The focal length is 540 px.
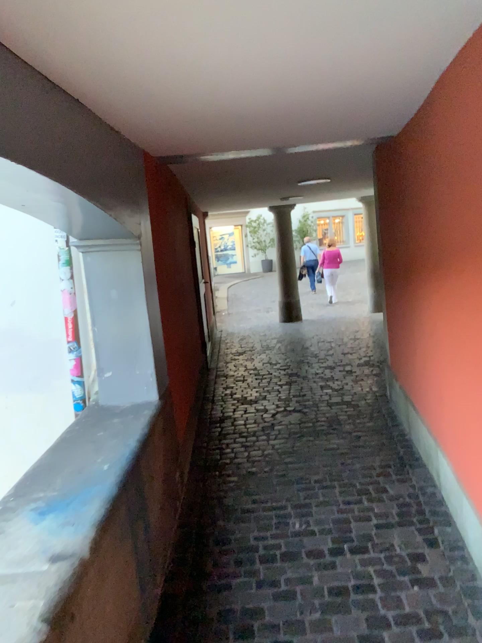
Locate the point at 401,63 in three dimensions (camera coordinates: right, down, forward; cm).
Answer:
(55, -85, 181)

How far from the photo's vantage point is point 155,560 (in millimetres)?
2303

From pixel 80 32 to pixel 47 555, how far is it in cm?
134

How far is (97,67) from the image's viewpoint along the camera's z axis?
61.0 inches

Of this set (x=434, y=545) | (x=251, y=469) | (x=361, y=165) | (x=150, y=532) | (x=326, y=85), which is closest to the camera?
(x=326, y=85)

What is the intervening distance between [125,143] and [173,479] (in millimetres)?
1771

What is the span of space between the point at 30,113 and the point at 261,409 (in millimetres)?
3545

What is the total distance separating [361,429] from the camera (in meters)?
3.91

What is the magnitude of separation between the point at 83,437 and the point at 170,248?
1771 millimetres

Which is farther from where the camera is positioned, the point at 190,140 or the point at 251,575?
the point at 190,140

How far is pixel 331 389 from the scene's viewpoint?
4977 millimetres

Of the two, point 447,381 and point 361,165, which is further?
point 361,165

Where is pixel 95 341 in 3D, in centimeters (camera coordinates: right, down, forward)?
(-75, 14, 276)

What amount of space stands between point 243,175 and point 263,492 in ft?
8.31

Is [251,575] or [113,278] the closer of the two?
[251,575]

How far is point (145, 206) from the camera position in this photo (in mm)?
2818

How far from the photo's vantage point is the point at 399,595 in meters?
2.08

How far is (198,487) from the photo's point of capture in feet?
10.4

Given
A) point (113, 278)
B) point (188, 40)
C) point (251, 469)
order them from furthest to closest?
point (251, 469)
point (113, 278)
point (188, 40)

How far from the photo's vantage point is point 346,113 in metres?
2.41

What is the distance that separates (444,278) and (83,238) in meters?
1.69

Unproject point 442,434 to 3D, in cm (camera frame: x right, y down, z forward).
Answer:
(101, 60, 268)

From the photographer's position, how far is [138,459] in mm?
2133
